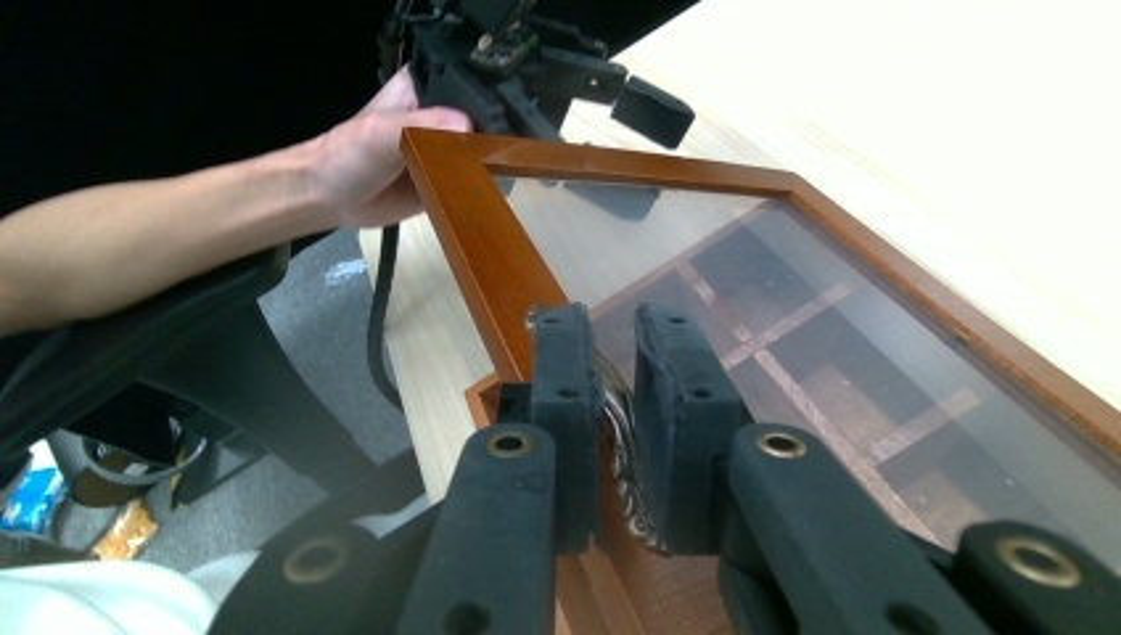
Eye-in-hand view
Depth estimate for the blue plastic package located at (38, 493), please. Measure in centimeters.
155.5
